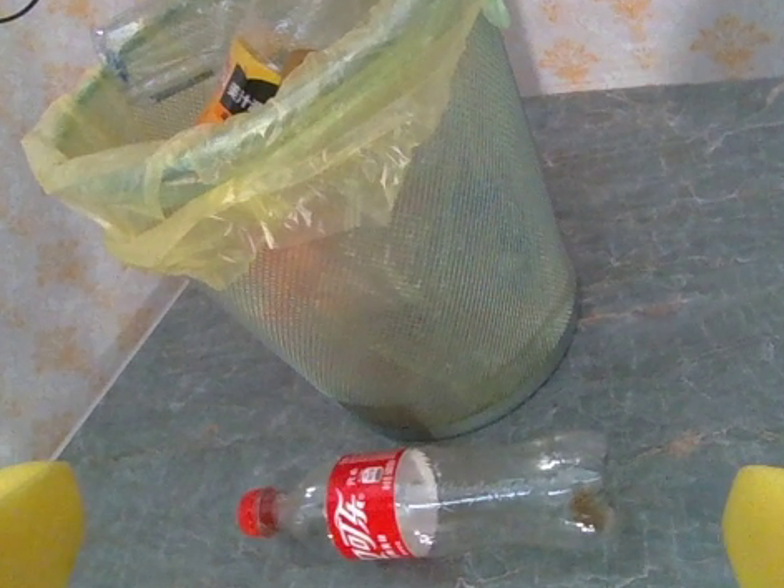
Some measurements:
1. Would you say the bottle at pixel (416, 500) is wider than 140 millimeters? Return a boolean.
False
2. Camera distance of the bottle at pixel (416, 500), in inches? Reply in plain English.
From the viewpoint of this photo, the bottle at pixel (416, 500) is 14.5 inches away.
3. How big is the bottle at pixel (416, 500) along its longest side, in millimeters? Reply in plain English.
The longest visible dimension of the bottle at pixel (416, 500) is 231 millimeters.
